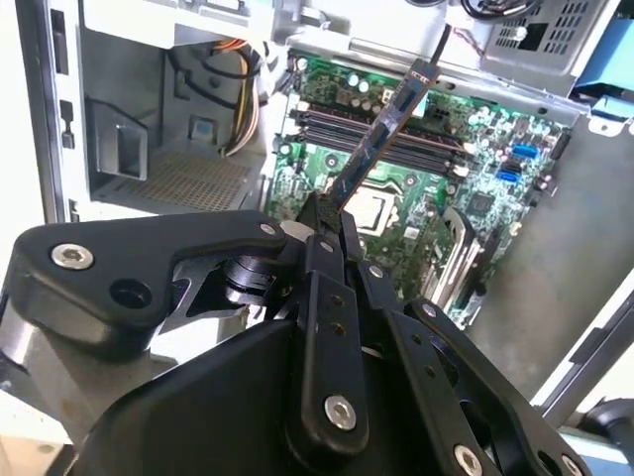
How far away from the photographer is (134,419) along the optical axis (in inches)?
2.10

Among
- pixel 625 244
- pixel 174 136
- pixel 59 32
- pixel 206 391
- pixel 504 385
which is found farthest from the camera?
pixel 174 136

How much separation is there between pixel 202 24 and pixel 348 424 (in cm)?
17.8

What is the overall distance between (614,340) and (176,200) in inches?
11.47

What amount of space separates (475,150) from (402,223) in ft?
0.305

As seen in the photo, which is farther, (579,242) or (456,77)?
(456,77)

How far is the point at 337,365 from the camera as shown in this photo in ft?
0.235

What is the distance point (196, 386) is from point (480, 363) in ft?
0.241

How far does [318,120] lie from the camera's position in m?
0.332

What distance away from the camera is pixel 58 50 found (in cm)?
18.0

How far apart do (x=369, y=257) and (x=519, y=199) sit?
0.152 metres

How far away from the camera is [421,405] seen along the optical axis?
71 mm

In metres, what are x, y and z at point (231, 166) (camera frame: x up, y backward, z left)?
(0.059, -0.323, 0.070)

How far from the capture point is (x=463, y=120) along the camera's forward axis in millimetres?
333

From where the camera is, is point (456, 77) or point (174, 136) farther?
point (174, 136)

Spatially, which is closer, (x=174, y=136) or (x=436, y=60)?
(x=436, y=60)

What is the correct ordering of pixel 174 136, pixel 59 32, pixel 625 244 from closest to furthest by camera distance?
pixel 59 32 < pixel 625 244 < pixel 174 136

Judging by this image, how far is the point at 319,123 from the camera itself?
13.12 inches

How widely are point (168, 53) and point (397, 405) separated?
0.339 meters

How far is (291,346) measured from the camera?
0.081 meters

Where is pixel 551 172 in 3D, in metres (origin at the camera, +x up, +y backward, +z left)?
(0.059, -0.349, -0.211)

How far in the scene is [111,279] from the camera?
68mm

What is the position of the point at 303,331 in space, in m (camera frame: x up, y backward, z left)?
(-0.019, -0.079, 0.002)
